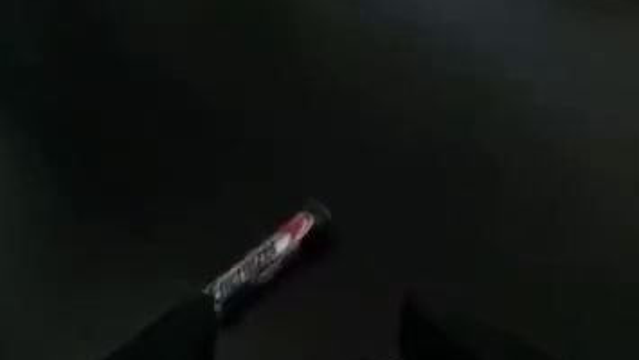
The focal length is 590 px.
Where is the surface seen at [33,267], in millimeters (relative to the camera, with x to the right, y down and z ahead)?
(-92, 28, 178)

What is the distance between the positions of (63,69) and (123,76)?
2.8 cm

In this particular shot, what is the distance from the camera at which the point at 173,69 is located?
220 mm

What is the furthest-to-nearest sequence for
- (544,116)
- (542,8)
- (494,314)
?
(542,8) > (544,116) > (494,314)

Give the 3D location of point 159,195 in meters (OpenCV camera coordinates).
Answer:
(-0.053, 0.005, 0.189)

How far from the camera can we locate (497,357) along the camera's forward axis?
75 mm

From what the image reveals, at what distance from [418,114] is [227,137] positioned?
6.4 cm

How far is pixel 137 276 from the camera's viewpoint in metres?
0.173

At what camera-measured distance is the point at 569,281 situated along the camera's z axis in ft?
0.526

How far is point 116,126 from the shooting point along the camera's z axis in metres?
0.207

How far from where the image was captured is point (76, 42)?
23.6 centimetres

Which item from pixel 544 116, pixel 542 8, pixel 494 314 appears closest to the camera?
pixel 494 314

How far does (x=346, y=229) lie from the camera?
0.175m

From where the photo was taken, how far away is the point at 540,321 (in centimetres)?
15.5

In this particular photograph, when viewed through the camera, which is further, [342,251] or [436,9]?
[436,9]

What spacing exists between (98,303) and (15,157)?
0.241ft

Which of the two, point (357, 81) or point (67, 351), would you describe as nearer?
point (67, 351)

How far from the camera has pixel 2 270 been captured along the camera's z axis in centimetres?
17.8

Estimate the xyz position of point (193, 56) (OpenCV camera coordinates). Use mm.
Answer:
(-49, -47, 222)

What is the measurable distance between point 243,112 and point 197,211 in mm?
42

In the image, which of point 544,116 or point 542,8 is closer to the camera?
point 544,116

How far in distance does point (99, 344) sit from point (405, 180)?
0.103m

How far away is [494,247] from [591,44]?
8.3 cm
